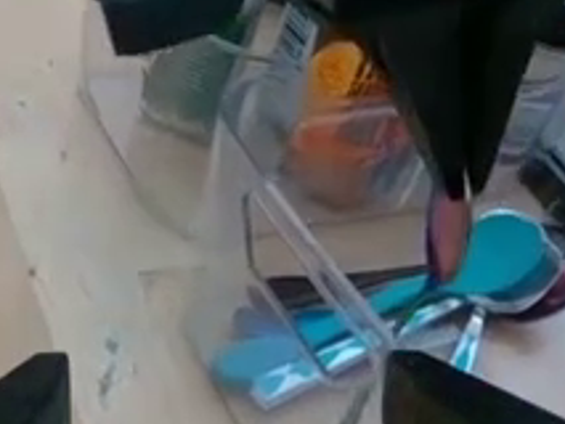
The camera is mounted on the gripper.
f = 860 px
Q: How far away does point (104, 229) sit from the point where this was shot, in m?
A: I'd estimate 0.390 m.
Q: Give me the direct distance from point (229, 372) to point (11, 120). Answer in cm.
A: Roughly 18.2 cm in a straight line.
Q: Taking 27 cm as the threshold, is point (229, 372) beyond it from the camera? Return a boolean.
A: True
